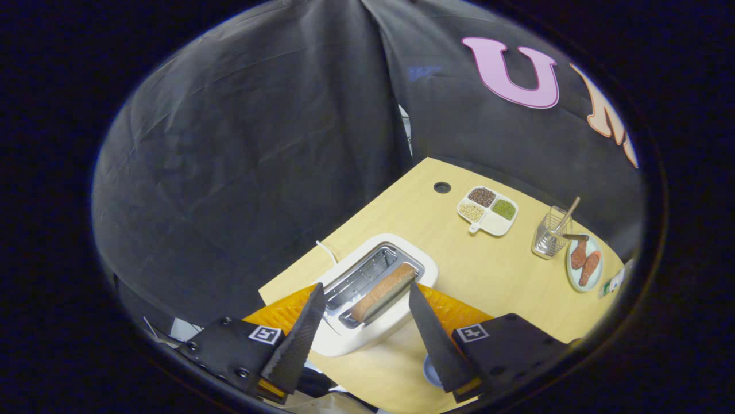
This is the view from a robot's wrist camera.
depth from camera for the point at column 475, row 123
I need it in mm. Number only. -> 471
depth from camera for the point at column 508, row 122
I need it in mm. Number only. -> 382
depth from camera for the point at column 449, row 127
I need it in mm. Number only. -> 546
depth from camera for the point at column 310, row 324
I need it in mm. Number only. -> 96
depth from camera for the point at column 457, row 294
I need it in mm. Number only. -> 316
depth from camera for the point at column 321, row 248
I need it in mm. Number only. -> 466
